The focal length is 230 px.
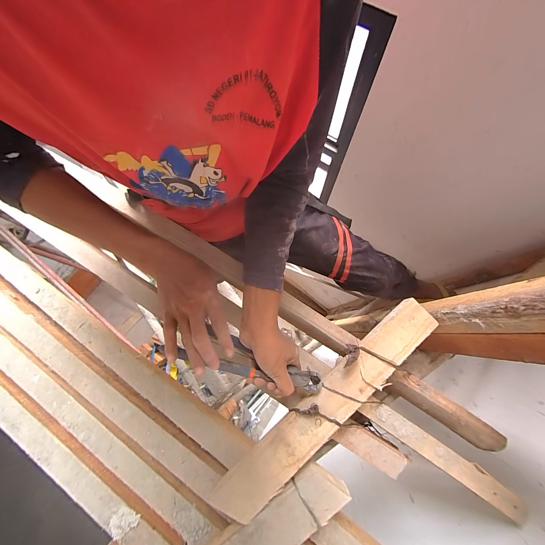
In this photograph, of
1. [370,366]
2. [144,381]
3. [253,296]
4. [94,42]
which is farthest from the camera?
[144,381]

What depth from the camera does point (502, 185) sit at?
637 millimetres

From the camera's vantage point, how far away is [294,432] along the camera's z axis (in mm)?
328

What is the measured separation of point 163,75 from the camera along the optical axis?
0.16m

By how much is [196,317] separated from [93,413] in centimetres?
27.5

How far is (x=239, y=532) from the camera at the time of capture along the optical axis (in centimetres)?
29.7

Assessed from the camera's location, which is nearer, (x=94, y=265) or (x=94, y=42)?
(x=94, y=42)

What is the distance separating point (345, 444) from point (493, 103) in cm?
67.8

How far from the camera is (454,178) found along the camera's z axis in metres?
0.73

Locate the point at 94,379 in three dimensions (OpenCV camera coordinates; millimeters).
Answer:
(-299, 180, 387)

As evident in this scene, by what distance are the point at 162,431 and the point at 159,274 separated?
0.834ft

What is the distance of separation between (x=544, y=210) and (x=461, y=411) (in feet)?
1.94

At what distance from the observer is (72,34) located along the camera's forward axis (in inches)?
5.19

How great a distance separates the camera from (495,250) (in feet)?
2.32

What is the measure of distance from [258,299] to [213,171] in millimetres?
168

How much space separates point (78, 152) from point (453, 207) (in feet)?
3.24

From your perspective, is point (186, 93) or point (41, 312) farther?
point (41, 312)

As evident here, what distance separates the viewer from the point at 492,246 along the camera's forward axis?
71.3cm

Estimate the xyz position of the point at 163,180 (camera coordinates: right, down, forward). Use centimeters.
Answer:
(-12.2, -10.3, 25.9)

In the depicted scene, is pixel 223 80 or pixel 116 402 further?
pixel 116 402

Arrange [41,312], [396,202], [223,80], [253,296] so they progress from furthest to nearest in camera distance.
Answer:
[396,202] > [41,312] > [253,296] > [223,80]

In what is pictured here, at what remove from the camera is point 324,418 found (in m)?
0.33

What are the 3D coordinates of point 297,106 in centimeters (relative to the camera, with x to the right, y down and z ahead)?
(2.2, -14.9, 20.8)
